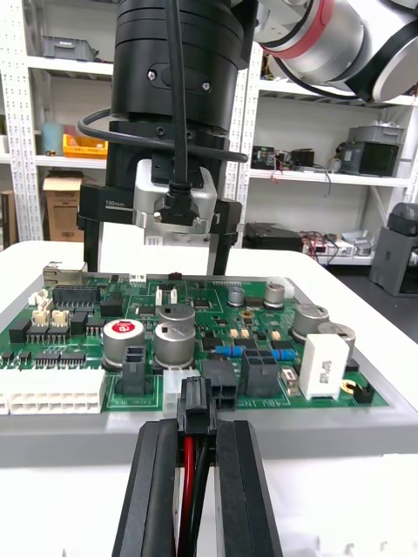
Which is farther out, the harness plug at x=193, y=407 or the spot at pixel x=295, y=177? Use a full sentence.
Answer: Measured from the camera, the farther of the harness plug at x=193, y=407 and the spot at pixel x=295, y=177 is the spot at pixel x=295, y=177.
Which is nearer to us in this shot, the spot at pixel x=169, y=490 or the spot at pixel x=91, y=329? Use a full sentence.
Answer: In this photo, of the spot at pixel x=169, y=490 and the spot at pixel x=91, y=329, the one closer to the camera is the spot at pixel x=169, y=490.
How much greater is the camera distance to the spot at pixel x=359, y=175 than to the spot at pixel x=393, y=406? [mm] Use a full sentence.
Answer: The distance from the camera to the spot at pixel x=359, y=175 minus the distance to the spot at pixel x=393, y=406 comes out to 2505 mm.
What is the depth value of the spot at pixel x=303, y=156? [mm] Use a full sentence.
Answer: The spot at pixel x=303, y=156 has a depth from the camera of 2741 mm.
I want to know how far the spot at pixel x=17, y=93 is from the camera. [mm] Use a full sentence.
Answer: The spot at pixel x=17, y=93 lies at roughly 2088 mm from the camera.
